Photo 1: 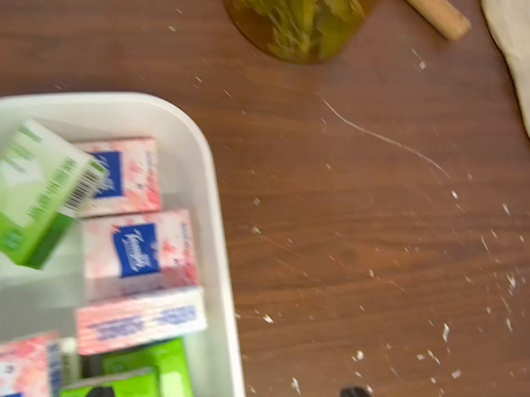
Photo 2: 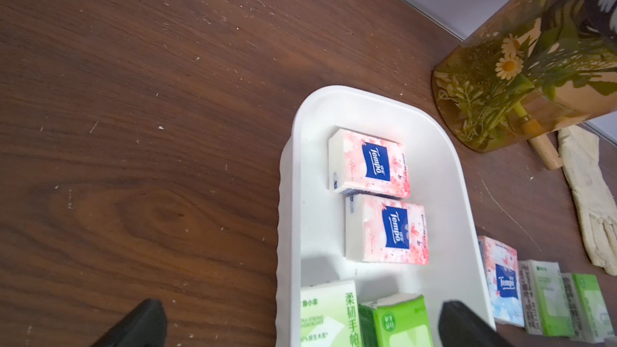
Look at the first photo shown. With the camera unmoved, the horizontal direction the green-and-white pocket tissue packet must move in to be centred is right.
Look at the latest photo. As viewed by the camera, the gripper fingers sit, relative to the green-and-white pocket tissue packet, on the left.
